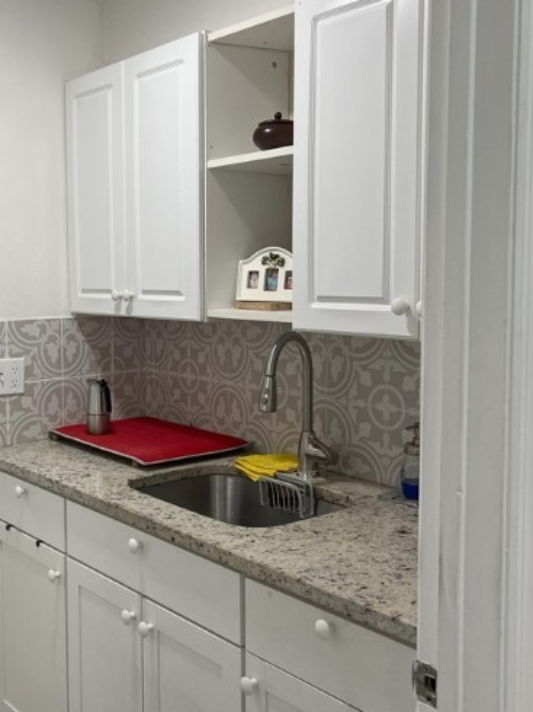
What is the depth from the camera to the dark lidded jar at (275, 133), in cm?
210.5
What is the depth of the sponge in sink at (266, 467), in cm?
226.4
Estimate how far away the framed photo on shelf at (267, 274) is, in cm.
216.0
